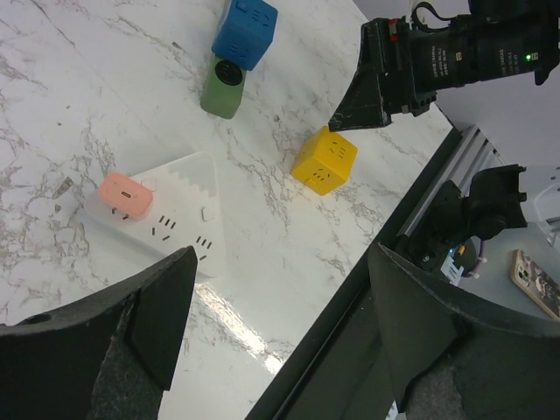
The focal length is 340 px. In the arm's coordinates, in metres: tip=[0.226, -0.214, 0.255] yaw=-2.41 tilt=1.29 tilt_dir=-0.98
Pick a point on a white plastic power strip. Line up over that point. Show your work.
White plastic power strip: at (188, 211)
Going straight down, the gripper lands at: (182, 308)
Gap right in the picture ≈ -0.011 m
Gap up in the picture ≈ 0.091 m
Picture right, in the arm's axes = (cos(yaw), sin(yaw)) = (cos(-2.41), sin(-2.41)) = (-0.744, -0.668)
Picture up, in the arm's axes = (-sin(yaw), cos(yaw)) = (0.668, -0.744)
Move = gap right · picture right + gap up · picture up = -0.011 · (-0.744, -0.668) + 0.091 · (0.668, -0.744) = (0.069, -0.060) m
Target = tip + move = (0.226, -0.214) + (0.069, -0.060) = (0.295, -0.274) m
Length of the move = √(0.069² + (-0.060)²) = 0.091 m
Lined up to begin with (within 0.02 m)? 0.091 ≥ 0.02, so no
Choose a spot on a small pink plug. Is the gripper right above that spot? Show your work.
Small pink plug: at (125, 195)
Going straight down, the gripper lands at: (182, 308)
Gap right in the picture ≈ -0.070 m
Gap up in the picture ≈ 0.082 m
Picture right, in the arm's axes = (cos(yaw), sin(yaw)) = (cos(-2.41), sin(-2.41)) = (-0.744, -0.668)
Picture up, in the arm's axes = (-sin(yaw), cos(yaw)) = (0.668, -0.744)
Move = gap right · picture right + gap up · picture up = -0.070 · (-0.744, -0.668) + 0.082 · (0.668, -0.744) = (0.107, -0.014) m
Target = tip + move = (0.226, -0.214) + (0.107, -0.014) = (0.333, -0.228) m
Length of the move = √(0.107² + (-0.014)²) = 0.108 m
Lined up (within 0.02 m)? 0.108 ≥ 0.02, so no
